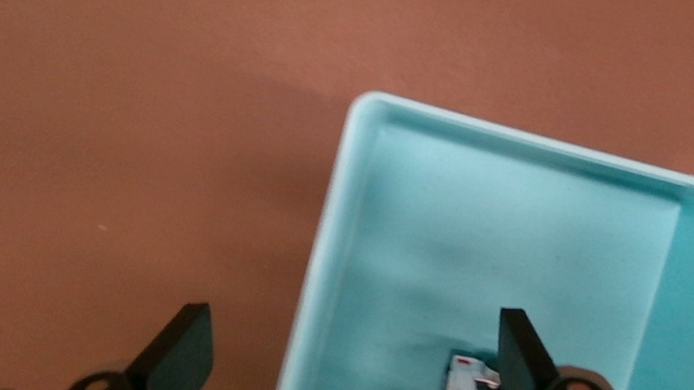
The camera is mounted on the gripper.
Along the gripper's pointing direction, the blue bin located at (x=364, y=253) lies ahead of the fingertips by 18.5cm.
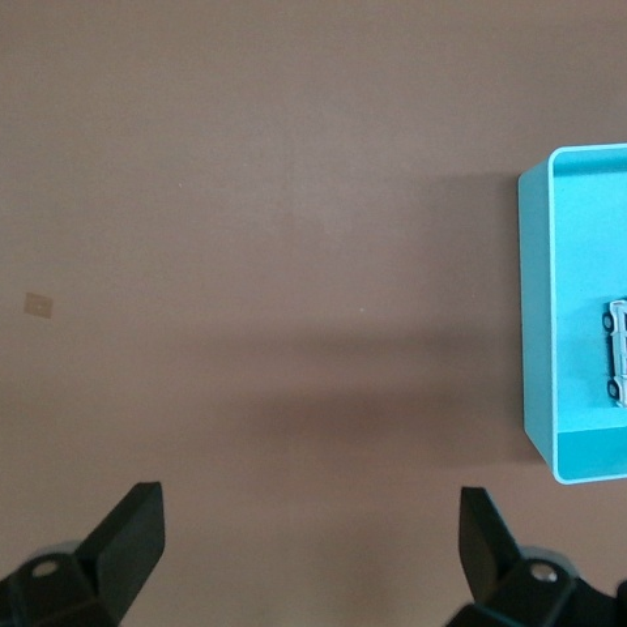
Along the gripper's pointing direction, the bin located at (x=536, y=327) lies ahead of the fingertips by 35.6cm.
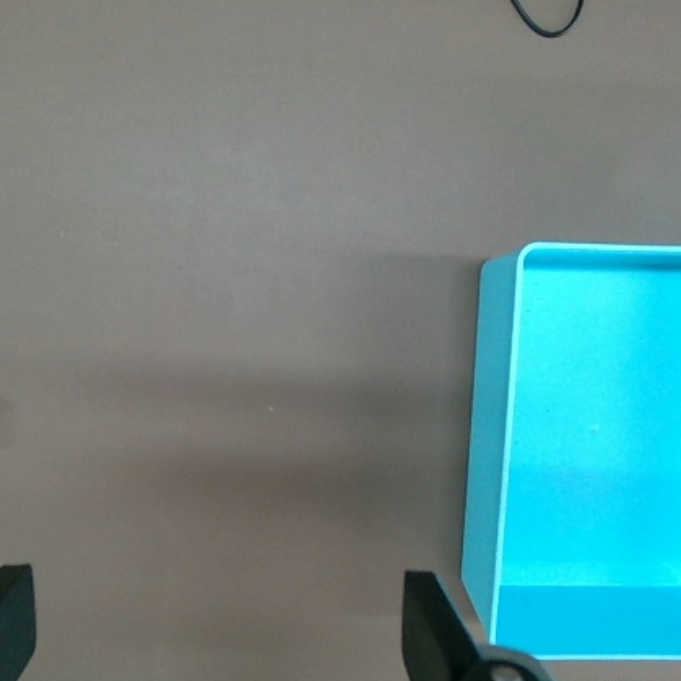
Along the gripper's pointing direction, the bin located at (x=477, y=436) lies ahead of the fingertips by 37.1cm.
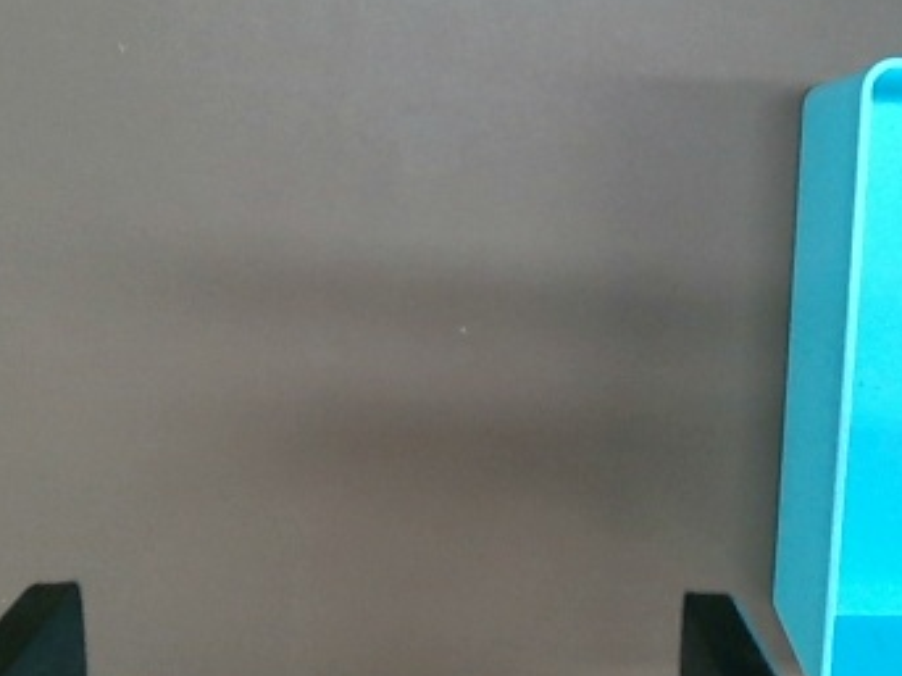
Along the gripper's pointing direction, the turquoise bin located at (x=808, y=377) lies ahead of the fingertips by 35.2cm.
